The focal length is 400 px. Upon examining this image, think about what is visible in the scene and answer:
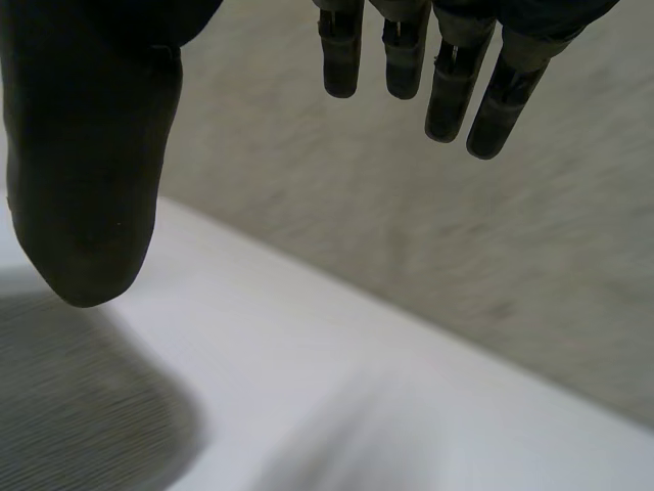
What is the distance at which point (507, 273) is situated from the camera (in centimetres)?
57.4

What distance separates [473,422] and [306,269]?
37.1 centimetres

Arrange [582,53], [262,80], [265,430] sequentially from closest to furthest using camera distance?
[265,430] → [582,53] → [262,80]

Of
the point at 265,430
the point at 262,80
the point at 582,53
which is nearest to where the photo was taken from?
the point at 265,430

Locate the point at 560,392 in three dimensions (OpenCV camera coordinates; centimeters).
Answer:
(32.0, 20.3, 53.9)

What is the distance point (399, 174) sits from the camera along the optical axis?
0.631 m

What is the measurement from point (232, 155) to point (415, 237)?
38.8 centimetres

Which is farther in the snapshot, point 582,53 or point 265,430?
point 582,53

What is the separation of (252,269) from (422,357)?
289 millimetres

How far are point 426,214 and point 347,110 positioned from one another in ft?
0.694

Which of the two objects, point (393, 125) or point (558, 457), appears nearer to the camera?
point (558, 457)

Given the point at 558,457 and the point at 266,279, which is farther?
the point at 266,279

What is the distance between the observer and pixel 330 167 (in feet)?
2.247

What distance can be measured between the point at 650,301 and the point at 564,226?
0.437 feet

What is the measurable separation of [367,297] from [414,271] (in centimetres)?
8.6

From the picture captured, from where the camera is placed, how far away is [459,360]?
1.781 feet

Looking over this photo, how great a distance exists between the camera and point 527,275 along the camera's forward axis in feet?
1.842

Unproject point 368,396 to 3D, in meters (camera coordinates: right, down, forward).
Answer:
(0.046, 0.158, 0.411)

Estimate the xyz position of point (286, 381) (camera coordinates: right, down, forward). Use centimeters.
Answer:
(-3.6, 13.7, 39.8)

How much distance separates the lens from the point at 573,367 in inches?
21.56

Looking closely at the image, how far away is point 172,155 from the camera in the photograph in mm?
855

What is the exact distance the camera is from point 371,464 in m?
0.326

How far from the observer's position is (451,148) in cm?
58.8
